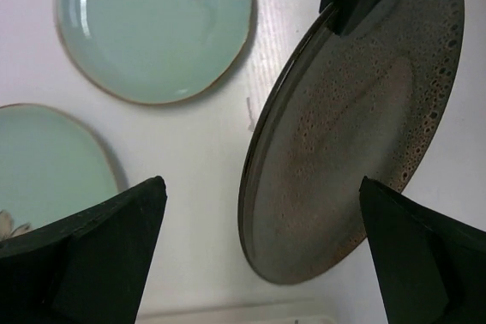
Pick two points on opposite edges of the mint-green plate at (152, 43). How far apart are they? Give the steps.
Actual size ≈ 20.0 cm
Opposite edges: (57, 22), (249, 22)
Size in the image = 249 - 57 = 192 px
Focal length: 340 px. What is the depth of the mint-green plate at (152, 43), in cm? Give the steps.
Depth = focal length * actual size / size in the image = 340 * 20.0 / 192 = 35.4 cm
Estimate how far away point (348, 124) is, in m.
0.219
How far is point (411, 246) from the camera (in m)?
0.095
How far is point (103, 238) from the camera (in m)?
0.097
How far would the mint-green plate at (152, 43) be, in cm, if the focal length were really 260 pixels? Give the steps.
Depth = focal length * actual size / size in the image = 260 * 20.0 / 192 = 27.1 cm
